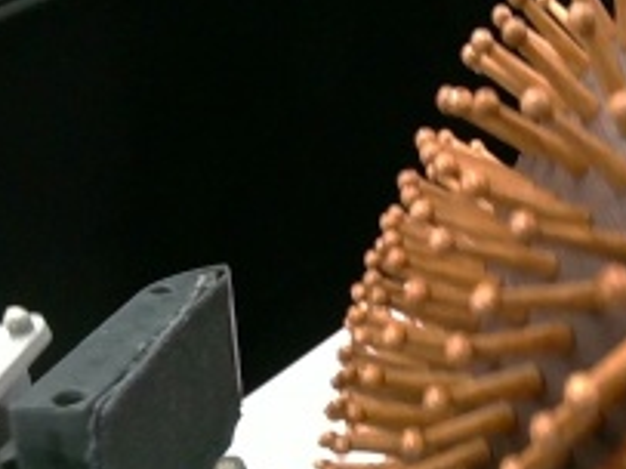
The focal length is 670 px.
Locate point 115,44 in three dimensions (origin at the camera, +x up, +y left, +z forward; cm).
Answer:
(30.8, 31.1, 117.6)

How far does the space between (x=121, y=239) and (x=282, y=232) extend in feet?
0.963

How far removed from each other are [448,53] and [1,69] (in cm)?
83.7

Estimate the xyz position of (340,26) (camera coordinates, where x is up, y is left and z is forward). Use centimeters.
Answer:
(41.2, -6.1, 135.5)

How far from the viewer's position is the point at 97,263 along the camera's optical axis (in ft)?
4.008

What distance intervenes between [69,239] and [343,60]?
0.606m

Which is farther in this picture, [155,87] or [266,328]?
[266,328]

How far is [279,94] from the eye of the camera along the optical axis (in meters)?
1.317

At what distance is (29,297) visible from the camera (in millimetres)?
1191

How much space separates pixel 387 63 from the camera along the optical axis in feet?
4.610

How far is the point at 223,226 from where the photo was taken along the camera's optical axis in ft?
4.272

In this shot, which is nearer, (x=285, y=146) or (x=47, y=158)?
(x=47, y=158)

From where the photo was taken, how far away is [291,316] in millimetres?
1388

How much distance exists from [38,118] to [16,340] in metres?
1.061

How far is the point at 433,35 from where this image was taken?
1428 mm

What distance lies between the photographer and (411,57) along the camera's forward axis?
142.1 cm

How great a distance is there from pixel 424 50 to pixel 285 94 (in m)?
0.330

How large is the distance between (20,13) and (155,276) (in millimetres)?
461

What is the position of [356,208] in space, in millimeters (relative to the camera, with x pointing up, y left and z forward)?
(55, -97, 1425)

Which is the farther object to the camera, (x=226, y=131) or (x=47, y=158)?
(x=226, y=131)

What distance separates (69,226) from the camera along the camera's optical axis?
1196 millimetres
